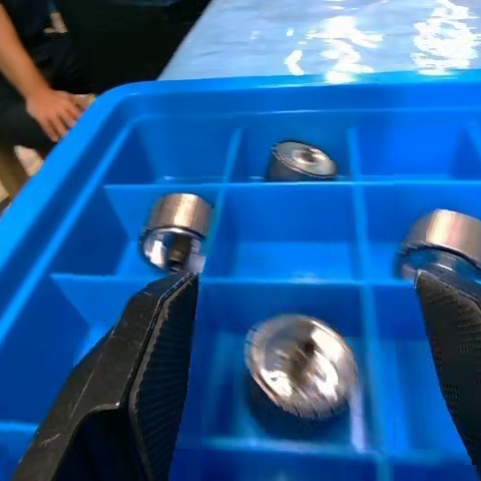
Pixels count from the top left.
* **the roller breadth:** 3 cm.
